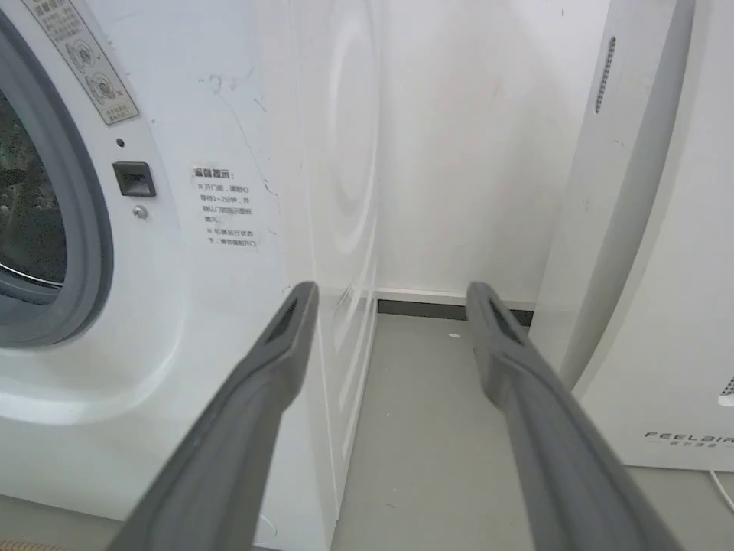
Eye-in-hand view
Is it the surface at [634, 66] or the surface at [244, 274] that's farther from the camera?
surface at [634, 66]
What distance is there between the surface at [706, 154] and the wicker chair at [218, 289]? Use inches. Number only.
No wicker chair visible.
The wall at [456, 153] or the surface at [235, 290]: which one is farther away from the camera?
wall at [456, 153]
What's the camera depth reading for the surface at [131, 217]? Use inches. Number only.
10.2
